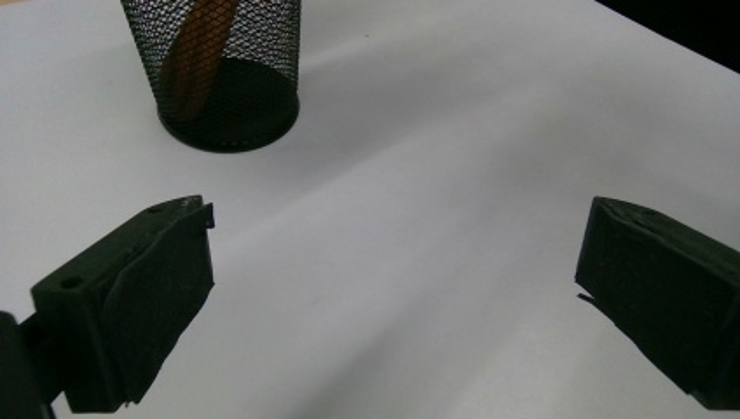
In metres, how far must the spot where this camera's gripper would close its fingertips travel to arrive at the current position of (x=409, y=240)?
0.091

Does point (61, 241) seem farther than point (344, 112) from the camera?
No

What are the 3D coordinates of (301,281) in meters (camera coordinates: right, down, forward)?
(-0.032, 0.034, 0.177)

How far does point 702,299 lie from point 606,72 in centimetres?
34.8

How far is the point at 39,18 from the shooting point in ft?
0.835

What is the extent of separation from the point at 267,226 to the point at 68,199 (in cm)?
9.5

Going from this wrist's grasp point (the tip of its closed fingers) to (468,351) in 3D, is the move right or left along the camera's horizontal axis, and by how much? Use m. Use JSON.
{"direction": "right", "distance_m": 0.035}

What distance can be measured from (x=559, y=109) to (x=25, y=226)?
340 millimetres

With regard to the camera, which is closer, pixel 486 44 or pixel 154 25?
pixel 154 25

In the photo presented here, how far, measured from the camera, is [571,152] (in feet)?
0.873

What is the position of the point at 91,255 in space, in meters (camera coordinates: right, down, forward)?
(-0.048, 0.008, 0.065)

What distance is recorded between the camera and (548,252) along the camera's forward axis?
0.694ft

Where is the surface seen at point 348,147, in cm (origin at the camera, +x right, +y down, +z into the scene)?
(-1.3, -3.8, 23.2)

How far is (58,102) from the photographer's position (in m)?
0.216

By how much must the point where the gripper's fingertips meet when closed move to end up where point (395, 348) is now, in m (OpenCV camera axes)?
(0.001, 0.059, 0.055)

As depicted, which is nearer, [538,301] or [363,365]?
[363,365]

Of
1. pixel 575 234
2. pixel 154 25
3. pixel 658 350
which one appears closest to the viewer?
pixel 658 350

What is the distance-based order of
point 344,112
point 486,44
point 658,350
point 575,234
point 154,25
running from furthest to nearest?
point 486,44 > point 344,112 > point 575,234 > point 154,25 > point 658,350

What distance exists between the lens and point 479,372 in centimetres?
16.7

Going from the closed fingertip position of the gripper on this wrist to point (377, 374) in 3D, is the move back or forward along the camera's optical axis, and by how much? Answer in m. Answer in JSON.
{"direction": "forward", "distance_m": 0.048}

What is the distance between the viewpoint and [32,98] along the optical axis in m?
0.214

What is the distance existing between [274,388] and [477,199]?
0.486ft

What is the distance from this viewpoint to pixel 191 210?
8.3 cm

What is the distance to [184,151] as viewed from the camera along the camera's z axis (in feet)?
0.690

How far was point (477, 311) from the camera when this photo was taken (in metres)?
0.184

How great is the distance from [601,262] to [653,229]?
1.3 cm

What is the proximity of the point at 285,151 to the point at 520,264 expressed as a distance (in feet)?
0.483
